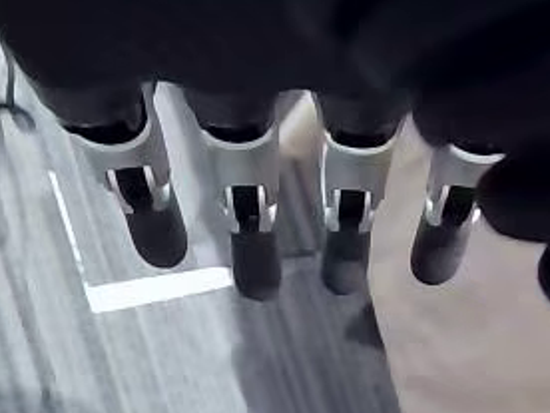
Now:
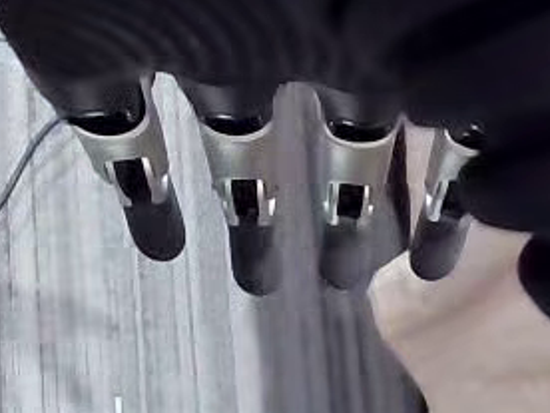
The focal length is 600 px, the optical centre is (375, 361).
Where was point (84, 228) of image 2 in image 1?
out of view
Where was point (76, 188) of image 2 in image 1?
out of view
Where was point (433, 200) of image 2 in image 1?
on the gripper
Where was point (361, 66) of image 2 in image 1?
on the gripper
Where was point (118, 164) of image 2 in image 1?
on the gripper
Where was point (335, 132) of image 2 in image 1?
on the gripper
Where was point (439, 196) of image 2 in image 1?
on the gripper
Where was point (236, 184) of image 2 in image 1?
on the gripper
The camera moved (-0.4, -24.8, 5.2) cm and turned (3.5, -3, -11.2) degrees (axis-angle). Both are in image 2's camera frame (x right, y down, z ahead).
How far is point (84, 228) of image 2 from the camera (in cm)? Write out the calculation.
Same point in image 1: out of view, so can't triangulate
Depth by eye ≈ 60.7 cm
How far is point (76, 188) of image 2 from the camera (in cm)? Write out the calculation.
Same point in image 1: out of view, so can't triangulate
Depth by eye ≈ 61.0 cm
